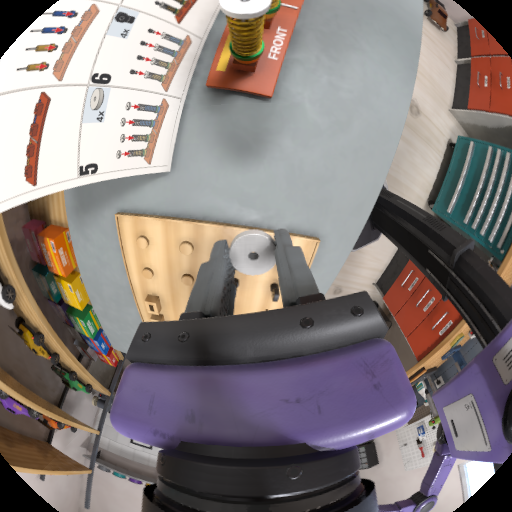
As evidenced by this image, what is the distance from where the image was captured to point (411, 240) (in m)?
0.573

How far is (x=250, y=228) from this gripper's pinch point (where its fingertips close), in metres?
0.154

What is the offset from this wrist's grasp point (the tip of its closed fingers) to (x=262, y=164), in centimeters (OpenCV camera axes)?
(1.1, -12.5, 10.3)

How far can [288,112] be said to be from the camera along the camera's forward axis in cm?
21.4

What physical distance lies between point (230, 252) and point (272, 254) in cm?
3.1

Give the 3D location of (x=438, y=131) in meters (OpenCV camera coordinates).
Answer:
(1.342, -0.916, 0.758)

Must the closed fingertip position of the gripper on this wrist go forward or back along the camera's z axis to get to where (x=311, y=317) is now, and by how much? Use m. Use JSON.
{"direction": "back", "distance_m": 0.093}

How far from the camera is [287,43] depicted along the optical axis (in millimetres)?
143

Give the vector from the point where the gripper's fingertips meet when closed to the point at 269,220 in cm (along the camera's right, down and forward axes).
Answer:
(2.3, -5.1, 15.0)

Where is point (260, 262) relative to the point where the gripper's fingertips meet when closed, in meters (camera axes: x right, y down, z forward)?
(0.006, 0.010, -0.005)

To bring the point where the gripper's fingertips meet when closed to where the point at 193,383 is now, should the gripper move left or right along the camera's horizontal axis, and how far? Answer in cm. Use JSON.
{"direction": "left", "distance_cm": 1.6}

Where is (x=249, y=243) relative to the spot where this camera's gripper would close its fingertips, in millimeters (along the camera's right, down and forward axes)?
(-3, -4, -14)

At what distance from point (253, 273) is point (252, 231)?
0.035m

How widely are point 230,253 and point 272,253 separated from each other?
0.102 ft

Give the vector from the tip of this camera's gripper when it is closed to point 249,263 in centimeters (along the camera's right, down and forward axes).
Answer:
(-0.3, 1.1, -0.5)

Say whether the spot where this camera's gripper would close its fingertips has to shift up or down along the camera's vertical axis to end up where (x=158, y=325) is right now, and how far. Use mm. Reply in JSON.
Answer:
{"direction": "down", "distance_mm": 33}

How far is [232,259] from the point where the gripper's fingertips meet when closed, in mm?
19

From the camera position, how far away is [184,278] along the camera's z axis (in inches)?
13.55

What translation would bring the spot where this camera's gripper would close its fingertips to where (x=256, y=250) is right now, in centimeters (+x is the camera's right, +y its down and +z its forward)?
(0.2, 0.1, -1.1)

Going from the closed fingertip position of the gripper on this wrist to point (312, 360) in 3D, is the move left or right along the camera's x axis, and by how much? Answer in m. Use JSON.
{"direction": "right", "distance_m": 0.018}
